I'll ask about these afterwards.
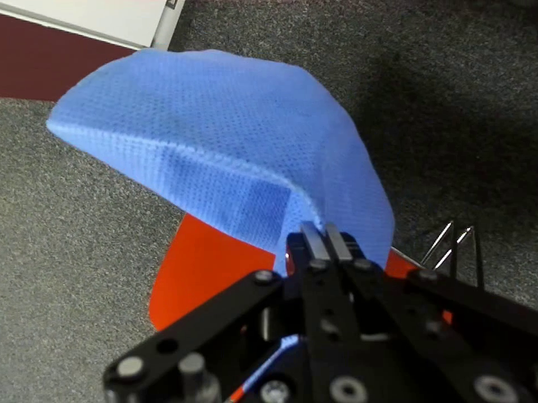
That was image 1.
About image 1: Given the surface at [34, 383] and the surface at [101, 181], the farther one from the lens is the surface at [34, 383].
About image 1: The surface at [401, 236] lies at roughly 1.0 m from the camera.
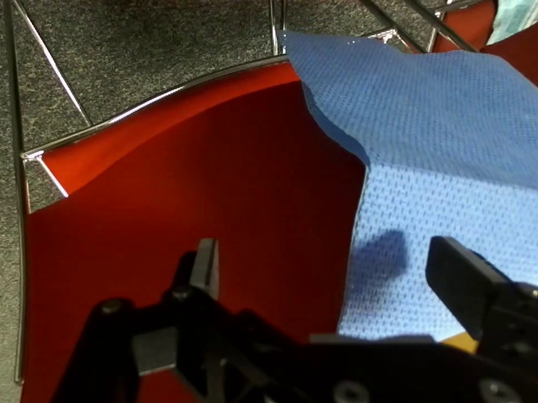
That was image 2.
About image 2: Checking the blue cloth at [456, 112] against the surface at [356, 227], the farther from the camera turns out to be the blue cloth at [456, 112].
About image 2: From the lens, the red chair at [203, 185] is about 0.3 m away.
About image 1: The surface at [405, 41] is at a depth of 0.9 m.
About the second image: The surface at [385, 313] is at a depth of 0.2 m.
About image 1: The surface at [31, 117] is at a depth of 1.5 m.
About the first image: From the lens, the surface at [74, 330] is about 1.6 m away.
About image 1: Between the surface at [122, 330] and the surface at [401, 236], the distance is 1.1 m.
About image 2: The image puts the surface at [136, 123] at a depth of 0.4 m.
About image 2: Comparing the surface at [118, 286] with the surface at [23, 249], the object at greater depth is the surface at [23, 249].
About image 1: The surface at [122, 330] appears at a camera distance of 1.5 m.
